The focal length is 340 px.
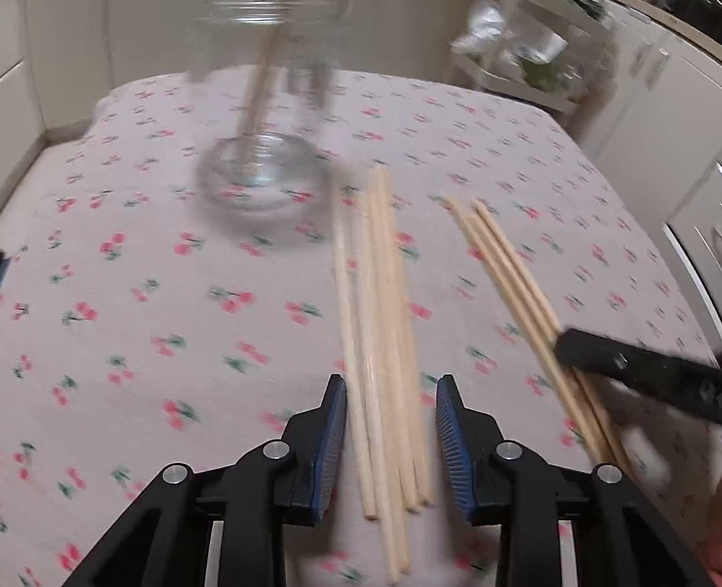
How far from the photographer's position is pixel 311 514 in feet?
0.207

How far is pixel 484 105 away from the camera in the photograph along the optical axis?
12.35 inches

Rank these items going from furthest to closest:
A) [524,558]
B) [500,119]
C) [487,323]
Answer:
1. [500,119]
2. [487,323]
3. [524,558]

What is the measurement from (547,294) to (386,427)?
0.124 m

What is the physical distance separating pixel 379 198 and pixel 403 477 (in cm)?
15.0

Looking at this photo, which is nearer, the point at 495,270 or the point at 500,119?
the point at 495,270

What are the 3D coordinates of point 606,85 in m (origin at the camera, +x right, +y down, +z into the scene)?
(0.707, -0.628, 0.678)

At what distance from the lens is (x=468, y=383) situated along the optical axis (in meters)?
0.140

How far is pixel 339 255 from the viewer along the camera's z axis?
0.169 m

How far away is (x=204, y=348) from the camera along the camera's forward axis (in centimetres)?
12.9

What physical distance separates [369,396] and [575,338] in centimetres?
10.2

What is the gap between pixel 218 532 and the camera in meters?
0.095

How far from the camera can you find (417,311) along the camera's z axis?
0.517 feet

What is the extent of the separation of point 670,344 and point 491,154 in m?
0.212

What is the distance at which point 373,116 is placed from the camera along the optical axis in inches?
10.09

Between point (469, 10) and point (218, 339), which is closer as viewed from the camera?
point (218, 339)

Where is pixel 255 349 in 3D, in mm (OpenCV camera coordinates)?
(-43, 22, 134)

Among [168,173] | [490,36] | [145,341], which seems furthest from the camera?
[490,36]

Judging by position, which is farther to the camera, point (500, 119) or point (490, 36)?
point (490, 36)

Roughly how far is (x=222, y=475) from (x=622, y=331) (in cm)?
22.8

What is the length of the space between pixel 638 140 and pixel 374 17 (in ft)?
2.639

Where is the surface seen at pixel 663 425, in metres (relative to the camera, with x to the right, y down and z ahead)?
(0.183, 0.081, 0.136)

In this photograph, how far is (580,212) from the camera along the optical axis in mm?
238
